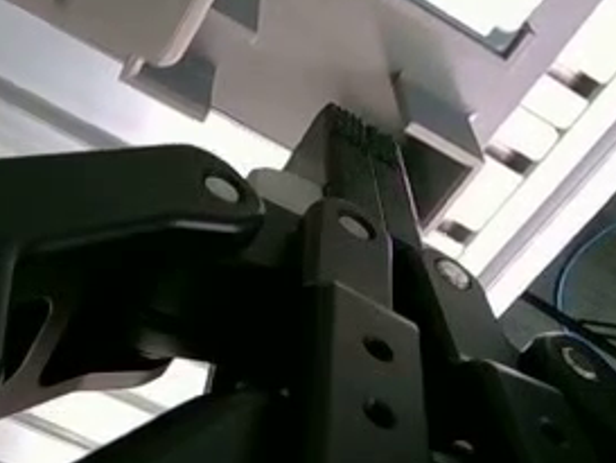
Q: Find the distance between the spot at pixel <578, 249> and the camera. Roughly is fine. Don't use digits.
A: One hundred forty-three centimetres.
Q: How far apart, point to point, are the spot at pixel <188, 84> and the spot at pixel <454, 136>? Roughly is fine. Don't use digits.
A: Ten centimetres.
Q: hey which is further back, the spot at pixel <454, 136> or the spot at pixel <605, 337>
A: The spot at pixel <605, 337>.
